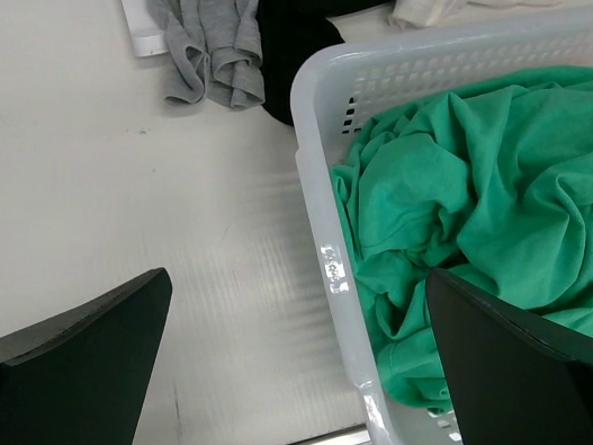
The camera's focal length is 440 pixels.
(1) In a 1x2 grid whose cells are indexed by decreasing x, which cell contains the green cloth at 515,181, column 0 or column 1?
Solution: Column 0
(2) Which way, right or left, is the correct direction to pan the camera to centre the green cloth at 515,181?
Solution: Right
